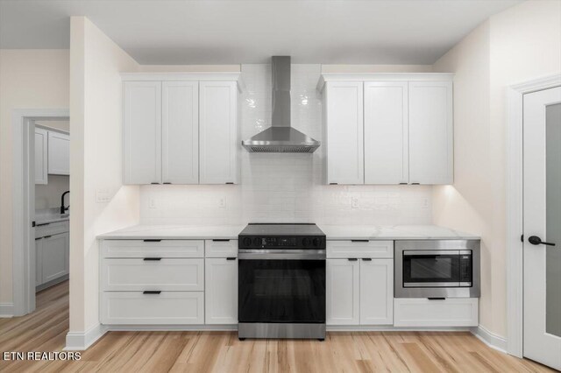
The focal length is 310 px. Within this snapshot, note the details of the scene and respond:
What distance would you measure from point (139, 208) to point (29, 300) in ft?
4.93

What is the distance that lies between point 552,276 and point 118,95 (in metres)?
4.17

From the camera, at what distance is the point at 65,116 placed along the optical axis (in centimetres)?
332

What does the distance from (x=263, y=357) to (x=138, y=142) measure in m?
2.39

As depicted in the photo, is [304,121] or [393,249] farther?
[304,121]

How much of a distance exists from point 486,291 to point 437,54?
2.46m

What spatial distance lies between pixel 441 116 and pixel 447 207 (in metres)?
0.97

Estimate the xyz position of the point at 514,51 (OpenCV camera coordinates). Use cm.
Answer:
(191, -110, 252)

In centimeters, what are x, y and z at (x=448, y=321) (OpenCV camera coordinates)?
(154, 124, 283)

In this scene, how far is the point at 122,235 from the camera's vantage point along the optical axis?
2838 mm

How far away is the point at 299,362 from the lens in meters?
2.41

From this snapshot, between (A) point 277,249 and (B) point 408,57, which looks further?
(B) point 408,57

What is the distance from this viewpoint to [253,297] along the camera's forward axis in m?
2.76

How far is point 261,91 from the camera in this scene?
363 centimetres

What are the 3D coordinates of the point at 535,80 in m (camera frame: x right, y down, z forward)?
(1.96, -0.81, 2.38)

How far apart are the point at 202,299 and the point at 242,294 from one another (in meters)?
0.40

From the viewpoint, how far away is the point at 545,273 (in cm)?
239

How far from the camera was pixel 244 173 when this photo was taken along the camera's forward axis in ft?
11.9

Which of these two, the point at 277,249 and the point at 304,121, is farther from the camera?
the point at 304,121

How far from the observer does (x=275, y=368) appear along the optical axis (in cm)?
234

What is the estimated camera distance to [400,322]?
9.34 ft
